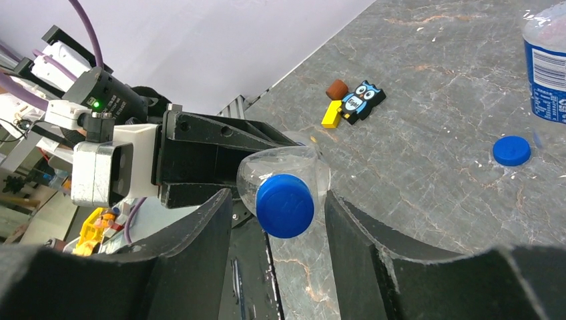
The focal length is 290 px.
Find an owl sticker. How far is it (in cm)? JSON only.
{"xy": [366, 97], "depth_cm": 44.9}
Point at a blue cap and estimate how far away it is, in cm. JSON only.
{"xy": [284, 203], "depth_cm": 14.4}
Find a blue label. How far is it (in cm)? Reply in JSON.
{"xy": [545, 60], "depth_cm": 19.2}
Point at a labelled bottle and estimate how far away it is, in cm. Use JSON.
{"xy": [277, 179], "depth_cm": 14.8}
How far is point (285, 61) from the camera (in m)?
0.749
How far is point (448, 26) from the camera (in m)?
0.446
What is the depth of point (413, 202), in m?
0.335
